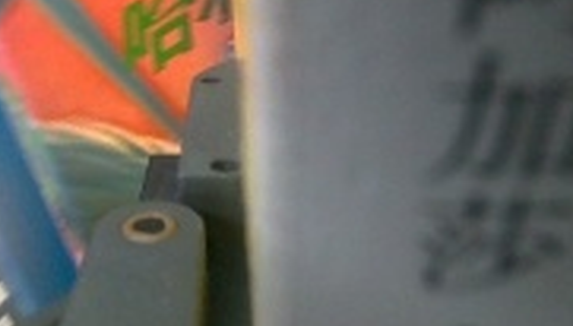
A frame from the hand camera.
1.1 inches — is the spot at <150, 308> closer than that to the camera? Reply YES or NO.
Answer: NO.
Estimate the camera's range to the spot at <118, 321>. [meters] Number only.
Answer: 0.063
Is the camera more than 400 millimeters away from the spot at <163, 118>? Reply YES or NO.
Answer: NO.
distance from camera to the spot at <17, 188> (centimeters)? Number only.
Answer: 23.0
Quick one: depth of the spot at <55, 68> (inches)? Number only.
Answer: 6.1
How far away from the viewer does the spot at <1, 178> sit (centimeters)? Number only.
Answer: 22.5
